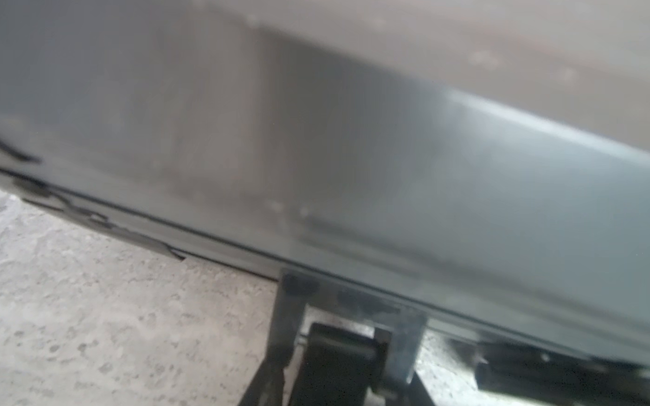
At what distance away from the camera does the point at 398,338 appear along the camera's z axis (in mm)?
78

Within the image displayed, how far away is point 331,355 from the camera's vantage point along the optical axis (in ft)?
0.25

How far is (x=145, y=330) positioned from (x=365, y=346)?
0.07 metres

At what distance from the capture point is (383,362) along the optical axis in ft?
0.25

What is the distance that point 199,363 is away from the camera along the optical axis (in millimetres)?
106

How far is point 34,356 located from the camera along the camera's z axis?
0.10 meters

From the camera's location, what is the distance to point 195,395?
0.10 metres

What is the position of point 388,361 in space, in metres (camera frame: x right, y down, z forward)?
(0.015, 0.035, 0.076)

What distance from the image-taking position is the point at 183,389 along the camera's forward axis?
0.340 ft

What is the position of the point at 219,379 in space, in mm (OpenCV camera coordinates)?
(-34, 53, 105)

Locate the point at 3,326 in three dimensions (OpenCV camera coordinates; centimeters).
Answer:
(-10.2, 3.6, 10.4)

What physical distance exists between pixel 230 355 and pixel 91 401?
0.137 ft

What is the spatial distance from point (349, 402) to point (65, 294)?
0.325 ft

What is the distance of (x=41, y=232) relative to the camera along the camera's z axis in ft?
0.37

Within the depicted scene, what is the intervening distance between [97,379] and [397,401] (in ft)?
0.30

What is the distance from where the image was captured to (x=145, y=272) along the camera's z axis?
113 millimetres

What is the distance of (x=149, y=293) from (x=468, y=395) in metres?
0.12
